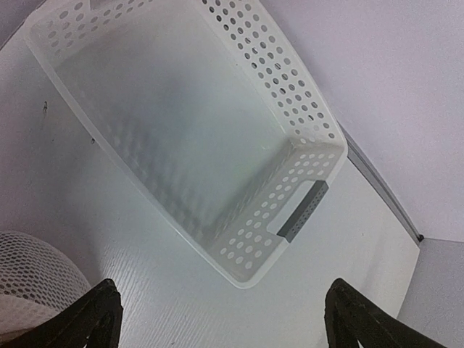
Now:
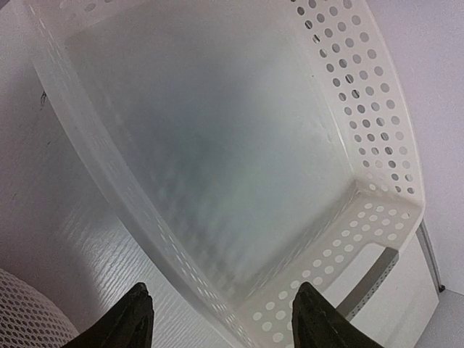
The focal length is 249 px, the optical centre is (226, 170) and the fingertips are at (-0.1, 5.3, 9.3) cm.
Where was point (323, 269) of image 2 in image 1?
[269, 206]
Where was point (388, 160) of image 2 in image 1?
[307, 115]
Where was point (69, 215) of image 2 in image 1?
[72, 188]
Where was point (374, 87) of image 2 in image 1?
[280, 62]
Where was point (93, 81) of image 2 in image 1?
[78, 93]
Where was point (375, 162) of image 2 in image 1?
[298, 120]
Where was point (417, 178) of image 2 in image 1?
[332, 124]
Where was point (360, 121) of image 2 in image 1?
[278, 90]
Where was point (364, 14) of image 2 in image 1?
[260, 11]
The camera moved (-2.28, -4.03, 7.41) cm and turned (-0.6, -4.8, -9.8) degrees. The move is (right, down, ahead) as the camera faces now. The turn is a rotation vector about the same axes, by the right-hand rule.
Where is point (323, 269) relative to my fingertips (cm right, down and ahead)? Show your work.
Match in image 1: (269, 206)
Lens distortion: too large to triangulate
Depth by eye: about 19.6 cm
Right of the camera: about 8.6 cm
Down from the camera: about 8.8 cm
Offset = (right, down, depth) - fingertips = (8.6, 8.8, 19.6) - (-0.1, 5.3, 9.3) = (8.7, 3.5, 10.3) cm
If I closed now, would that point be between the fingertips? no
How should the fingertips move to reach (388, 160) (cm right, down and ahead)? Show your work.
Match in image 1: (307, 115)
Lens distortion: too large to triangulate
Depth by eye: about 20.0 cm
Right of the camera: about 15.4 cm
Down from the camera: about -0.9 cm
Offset = (right, down, depth) - fingertips = (15.4, -0.9, 20.0) - (-0.1, 5.3, 9.3) = (15.5, -6.2, 10.7) cm
If I closed now, would that point be between the fingertips? no
